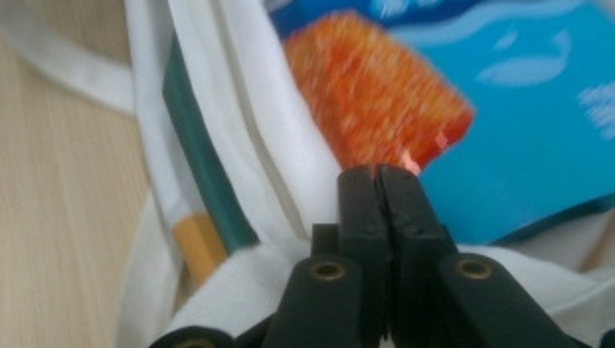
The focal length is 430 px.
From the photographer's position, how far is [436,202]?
0.121 meters

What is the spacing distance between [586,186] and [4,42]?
0.989ft

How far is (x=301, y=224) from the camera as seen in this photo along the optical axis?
0.366 ft

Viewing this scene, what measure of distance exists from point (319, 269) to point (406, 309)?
0.018 metres

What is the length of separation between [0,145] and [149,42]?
0.346ft

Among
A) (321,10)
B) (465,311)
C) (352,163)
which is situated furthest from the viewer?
(321,10)

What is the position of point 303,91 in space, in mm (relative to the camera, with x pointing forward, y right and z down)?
(158, -1, -30)

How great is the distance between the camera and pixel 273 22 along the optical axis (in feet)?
0.580

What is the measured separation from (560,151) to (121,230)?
0.632 ft

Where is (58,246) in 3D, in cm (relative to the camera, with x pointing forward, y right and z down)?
(21.3, -11.9, 3.5)

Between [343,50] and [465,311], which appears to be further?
[343,50]

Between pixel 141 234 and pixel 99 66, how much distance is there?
9.8 cm

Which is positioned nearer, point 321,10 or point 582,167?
point 582,167

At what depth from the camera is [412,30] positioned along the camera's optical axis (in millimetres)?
155

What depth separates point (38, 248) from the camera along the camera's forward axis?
0.213 m

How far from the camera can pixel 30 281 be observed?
20.8 cm

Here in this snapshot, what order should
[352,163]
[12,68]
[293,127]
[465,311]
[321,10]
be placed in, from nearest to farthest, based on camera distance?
[465,311]
[293,127]
[352,163]
[321,10]
[12,68]

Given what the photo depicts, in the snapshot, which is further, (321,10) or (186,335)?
(321,10)

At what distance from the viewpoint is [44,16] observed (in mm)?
265

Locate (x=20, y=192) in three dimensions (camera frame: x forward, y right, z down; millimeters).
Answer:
(224, -143, 9)

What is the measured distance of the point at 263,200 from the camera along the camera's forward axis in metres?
0.114

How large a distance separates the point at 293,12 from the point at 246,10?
2.60 inches

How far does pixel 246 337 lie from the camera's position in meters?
0.064
